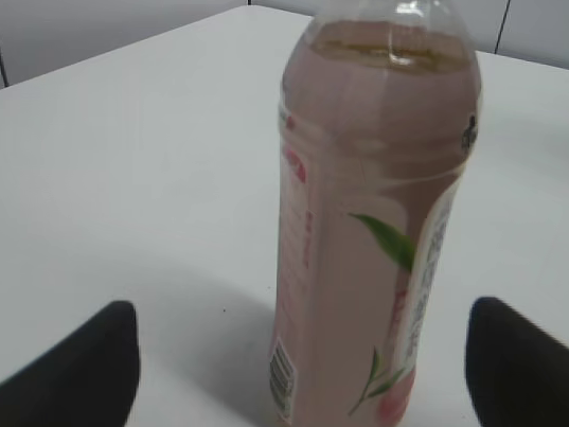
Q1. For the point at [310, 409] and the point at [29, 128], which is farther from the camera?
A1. the point at [29, 128]

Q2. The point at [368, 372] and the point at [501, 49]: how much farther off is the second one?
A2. 48.4 centimetres

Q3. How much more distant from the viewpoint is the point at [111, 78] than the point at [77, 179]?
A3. 15.8 centimetres

